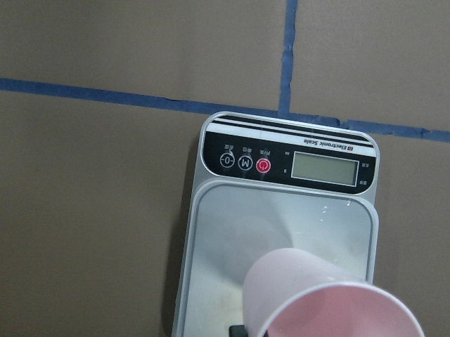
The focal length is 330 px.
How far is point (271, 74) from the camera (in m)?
0.28
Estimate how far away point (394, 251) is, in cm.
28.9
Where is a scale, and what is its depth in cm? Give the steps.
Pixel: (280, 184)
Edges: (189, 222), (374, 248)
Size in the image = sqrt((374 - 189)^2 + (248 - 222)^2) = 187 px
Physical size ≈ 14.4 cm
Depth = focal length * physical size / size in the image = 330 * 14.4 / 187 = 25.4 cm
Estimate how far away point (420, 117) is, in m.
0.29
